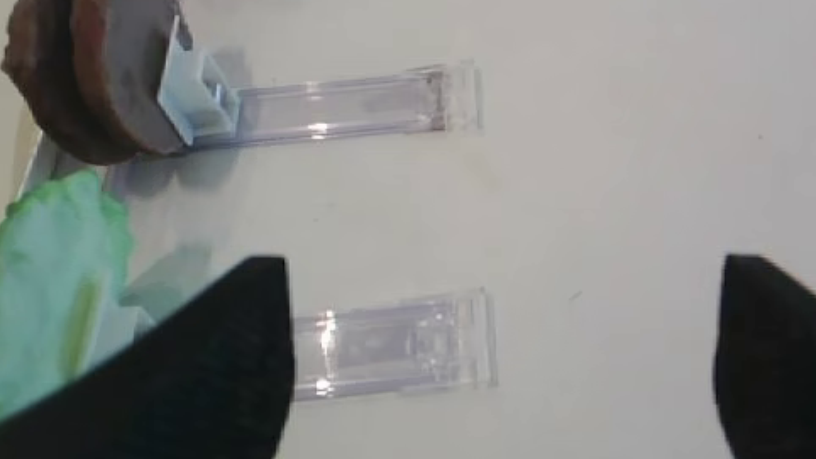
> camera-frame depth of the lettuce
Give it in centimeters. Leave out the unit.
28.0
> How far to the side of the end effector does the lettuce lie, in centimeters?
left: 15.0
